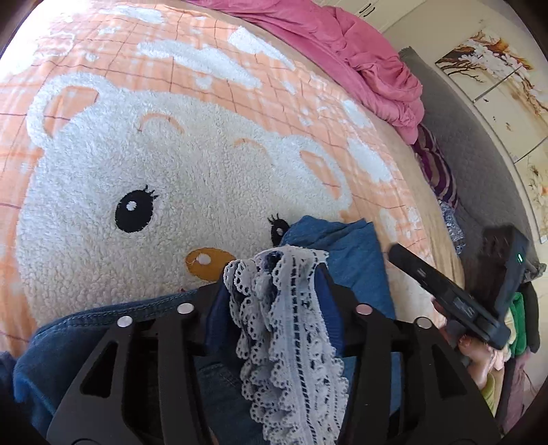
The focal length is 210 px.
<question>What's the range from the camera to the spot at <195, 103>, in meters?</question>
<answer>0.176 meters</answer>
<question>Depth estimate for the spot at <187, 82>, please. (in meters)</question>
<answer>0.180 meters</answer>
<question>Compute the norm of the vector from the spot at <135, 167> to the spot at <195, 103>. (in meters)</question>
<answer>0.096 meters</answer>
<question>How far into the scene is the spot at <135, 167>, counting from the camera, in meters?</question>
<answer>0.123 meters</answer>
